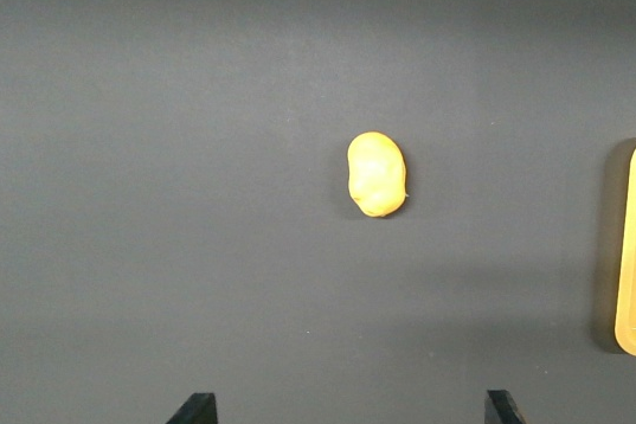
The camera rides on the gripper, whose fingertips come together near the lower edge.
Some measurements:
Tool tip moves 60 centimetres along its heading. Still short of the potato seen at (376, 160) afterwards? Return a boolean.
false
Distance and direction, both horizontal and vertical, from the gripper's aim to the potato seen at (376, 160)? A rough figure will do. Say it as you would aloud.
right by zero centimetres / up by thirteen centimetres
